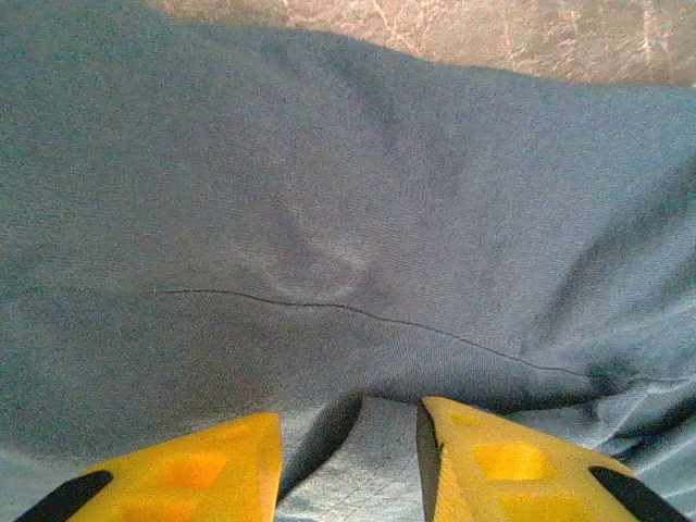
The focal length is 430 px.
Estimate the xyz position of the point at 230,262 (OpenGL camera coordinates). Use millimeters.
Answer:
(-25, 0, -96)

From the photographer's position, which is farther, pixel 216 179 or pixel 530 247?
pixel 530 247

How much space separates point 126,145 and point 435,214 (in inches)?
2.75

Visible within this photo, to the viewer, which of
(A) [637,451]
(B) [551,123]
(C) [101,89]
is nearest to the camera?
(C) [101,89]

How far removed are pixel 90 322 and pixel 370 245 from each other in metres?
0.064

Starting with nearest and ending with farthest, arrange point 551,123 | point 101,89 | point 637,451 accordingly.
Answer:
1. point 101,89
2. point 551,123
3. point 637,451

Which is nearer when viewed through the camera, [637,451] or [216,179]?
[216,179]

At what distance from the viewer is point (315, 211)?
96 mm

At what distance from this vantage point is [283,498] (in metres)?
0.124

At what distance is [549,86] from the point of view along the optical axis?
0.350 ft

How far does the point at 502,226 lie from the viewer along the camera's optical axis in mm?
111

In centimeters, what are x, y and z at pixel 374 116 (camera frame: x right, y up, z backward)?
(0.7, 3.2, -9.6)

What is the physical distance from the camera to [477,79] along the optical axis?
3.97 inches

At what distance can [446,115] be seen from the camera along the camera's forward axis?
10.0 cm

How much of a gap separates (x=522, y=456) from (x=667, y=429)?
0.466ft

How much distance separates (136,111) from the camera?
0.273 ft

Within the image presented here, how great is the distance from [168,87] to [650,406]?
0.624ft

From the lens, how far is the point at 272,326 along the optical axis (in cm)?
10.5

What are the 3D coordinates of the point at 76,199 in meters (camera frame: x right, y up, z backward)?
(-0.052, 0.012, -0.084)

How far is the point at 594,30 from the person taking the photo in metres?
0.105

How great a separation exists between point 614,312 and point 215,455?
0.382 feet

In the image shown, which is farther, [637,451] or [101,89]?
[637,451]

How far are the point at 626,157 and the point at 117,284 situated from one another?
0.425 ft
